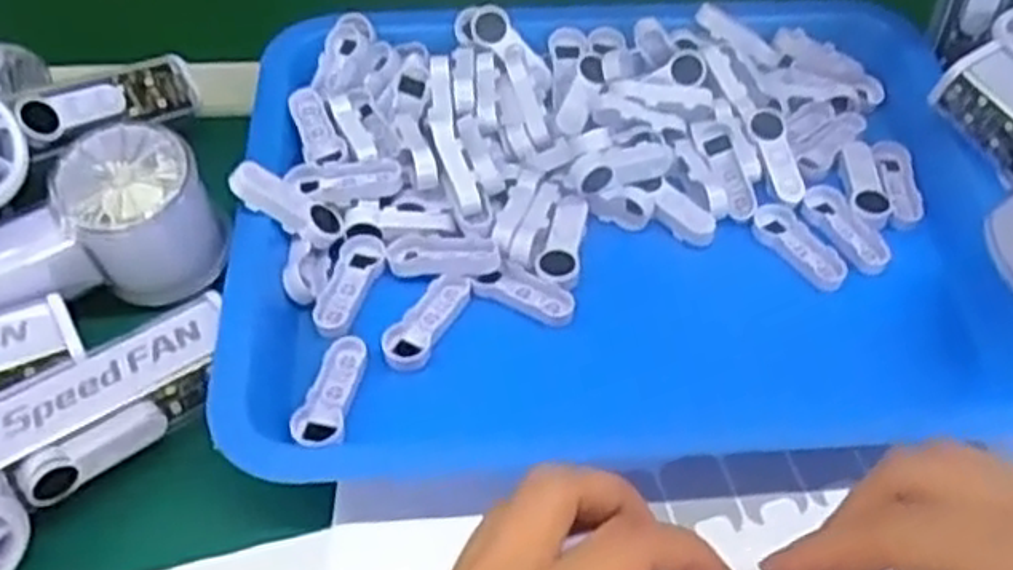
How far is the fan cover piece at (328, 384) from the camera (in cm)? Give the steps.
Edge pixels: (345, 336), (310, 447)
True span ≈ 4.5 cm
Span in the image = sqrt((345 - 310)^2 + (447 - 336)^2) = 116 px
Focal length ≈ 1000 px
Depth = focal length * true span / span in the image = 1000 * 4.5 / 116 = 38.8 cm
